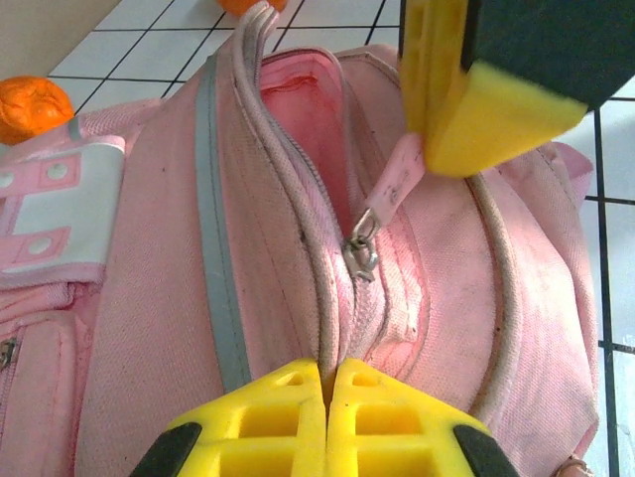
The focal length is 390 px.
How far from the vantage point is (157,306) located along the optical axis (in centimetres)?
14.1

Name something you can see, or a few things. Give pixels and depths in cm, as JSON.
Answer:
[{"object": "small metal zip slider", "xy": [362, 248], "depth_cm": 10.0}]

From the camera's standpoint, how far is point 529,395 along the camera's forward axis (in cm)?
10.7

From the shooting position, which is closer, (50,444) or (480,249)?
(480,249)

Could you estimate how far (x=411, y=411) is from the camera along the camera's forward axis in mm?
70

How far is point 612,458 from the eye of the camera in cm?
18.3

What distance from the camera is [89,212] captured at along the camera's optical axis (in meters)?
0.213

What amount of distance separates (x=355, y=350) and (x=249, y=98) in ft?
0.246

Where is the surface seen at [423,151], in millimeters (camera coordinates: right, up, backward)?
(31, 26, -114)

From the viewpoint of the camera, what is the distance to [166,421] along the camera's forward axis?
12.2 centimetres

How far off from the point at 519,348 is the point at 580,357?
0.109 ft

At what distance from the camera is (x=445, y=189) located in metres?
0.125

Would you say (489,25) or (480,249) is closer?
(489,25)

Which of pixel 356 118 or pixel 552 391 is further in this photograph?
pixel 356 118

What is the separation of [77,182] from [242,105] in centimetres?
16.5

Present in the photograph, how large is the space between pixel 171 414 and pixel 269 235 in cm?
6.6

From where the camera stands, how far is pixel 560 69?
8.5cm

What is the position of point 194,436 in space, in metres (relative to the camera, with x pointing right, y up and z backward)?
(-0.019, -0.031, -0.061)
